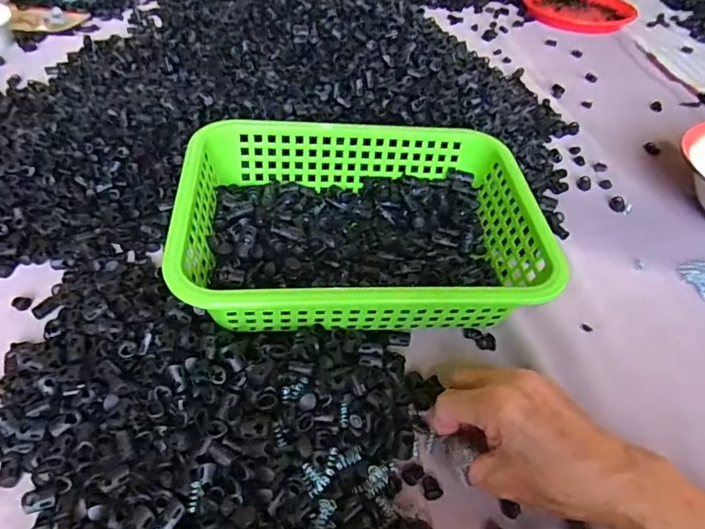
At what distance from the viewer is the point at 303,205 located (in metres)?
0.49

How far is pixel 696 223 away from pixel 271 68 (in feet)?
1.76

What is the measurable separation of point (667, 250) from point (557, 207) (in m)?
0.12

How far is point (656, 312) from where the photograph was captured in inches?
19.21

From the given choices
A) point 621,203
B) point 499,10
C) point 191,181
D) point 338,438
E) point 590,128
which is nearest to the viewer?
point 338,438

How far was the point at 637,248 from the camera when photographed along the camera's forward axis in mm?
565

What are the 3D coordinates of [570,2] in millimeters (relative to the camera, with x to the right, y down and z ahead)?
(573, -689, 1336)

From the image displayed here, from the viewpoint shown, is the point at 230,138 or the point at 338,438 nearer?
the point at 338,438

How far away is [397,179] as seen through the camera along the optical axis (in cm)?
52.2

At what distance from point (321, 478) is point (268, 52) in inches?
19.93

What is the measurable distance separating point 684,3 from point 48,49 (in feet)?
5.70

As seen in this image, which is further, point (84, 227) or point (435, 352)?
point (84, 227)

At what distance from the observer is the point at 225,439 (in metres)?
0.32

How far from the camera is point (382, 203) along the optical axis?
51.1 cm

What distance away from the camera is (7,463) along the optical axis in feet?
1.10

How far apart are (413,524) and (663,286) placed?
37.6cm

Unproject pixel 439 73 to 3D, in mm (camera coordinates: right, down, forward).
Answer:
(102, -224, 594)

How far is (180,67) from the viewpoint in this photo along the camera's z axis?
0.63 m

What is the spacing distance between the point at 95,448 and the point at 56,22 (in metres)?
0.93

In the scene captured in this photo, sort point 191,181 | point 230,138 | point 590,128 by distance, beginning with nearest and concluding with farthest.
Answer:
point 191,181
point 230,138
point 590,128

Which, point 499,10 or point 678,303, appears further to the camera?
point 499,10

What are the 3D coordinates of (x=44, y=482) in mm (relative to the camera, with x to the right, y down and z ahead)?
(-199, 141, 328)

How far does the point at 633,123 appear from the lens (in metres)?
0.80
